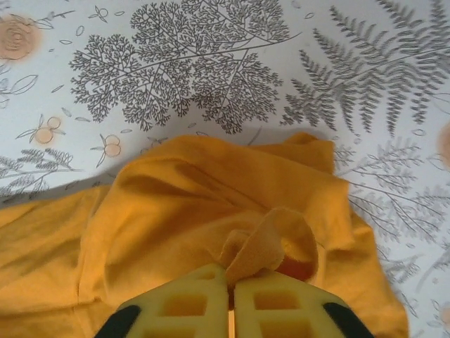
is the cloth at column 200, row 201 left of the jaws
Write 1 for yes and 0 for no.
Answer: 1
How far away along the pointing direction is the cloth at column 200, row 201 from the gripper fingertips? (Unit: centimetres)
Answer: 5.7 cm
